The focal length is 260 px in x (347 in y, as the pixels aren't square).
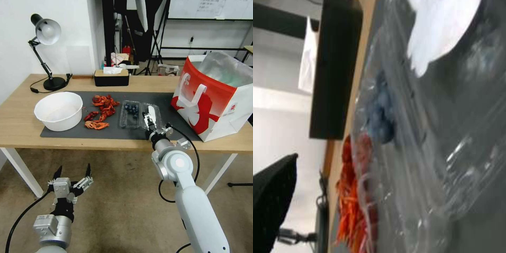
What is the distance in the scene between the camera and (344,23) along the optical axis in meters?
0.494

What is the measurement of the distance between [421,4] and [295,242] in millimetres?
701

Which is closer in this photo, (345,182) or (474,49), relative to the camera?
(474,49)

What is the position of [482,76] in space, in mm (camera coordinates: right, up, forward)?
(62, 22, 155)

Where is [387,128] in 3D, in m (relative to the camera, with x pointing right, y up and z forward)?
(0.008, -0.002, 0.258)

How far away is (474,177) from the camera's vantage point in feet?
0.500

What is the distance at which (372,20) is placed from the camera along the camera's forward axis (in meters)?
0.424

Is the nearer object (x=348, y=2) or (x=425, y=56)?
(x=425, y=56)

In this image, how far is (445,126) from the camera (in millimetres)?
188

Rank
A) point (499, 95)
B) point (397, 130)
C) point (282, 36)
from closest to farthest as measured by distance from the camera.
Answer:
point (499, 95) → point (397, 130) → point (282, 36)

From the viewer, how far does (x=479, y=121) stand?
0.153 meters

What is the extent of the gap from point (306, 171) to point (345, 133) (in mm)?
272

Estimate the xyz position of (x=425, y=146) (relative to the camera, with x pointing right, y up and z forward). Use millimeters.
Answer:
(39, -13, 214)

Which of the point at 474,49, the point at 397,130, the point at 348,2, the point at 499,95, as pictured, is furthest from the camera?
the point at 348,2

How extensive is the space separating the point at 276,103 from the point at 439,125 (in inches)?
22.44

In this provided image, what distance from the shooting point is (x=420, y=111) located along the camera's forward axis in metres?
0.228

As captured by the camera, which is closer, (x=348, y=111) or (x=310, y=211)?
(x=348, y=111)

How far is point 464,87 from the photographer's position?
172mm

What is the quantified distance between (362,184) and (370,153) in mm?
34

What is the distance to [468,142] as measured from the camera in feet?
0.530

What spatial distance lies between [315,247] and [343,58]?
0.465 m

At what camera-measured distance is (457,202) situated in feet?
0.545

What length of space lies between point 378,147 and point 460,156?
0.173 metres
